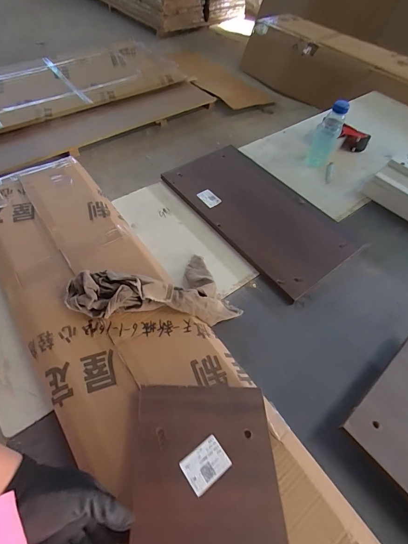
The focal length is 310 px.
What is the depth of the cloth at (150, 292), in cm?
60.7
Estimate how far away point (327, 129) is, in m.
0.92
